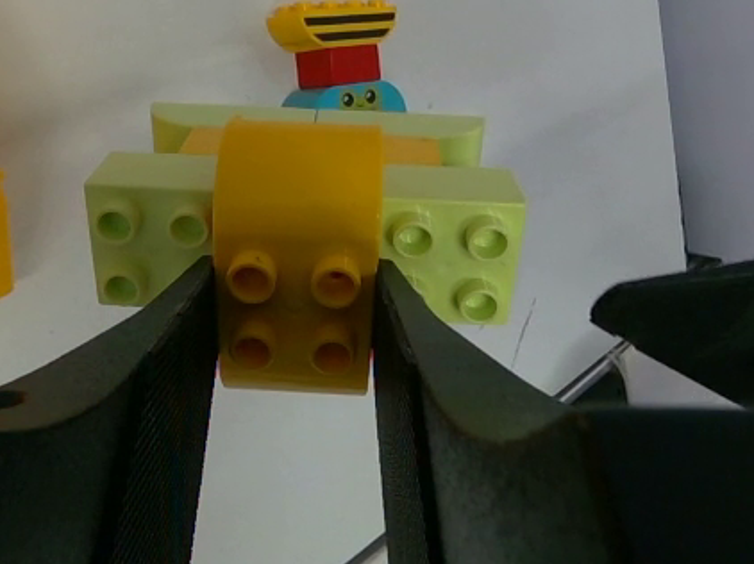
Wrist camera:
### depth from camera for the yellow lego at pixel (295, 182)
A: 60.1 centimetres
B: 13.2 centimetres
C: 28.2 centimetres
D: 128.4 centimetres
B

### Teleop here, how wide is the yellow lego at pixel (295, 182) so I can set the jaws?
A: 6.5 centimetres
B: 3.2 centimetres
B

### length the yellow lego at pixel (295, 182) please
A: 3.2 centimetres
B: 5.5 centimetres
B

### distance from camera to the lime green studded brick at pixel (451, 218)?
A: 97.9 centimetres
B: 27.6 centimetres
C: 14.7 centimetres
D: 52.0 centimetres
C

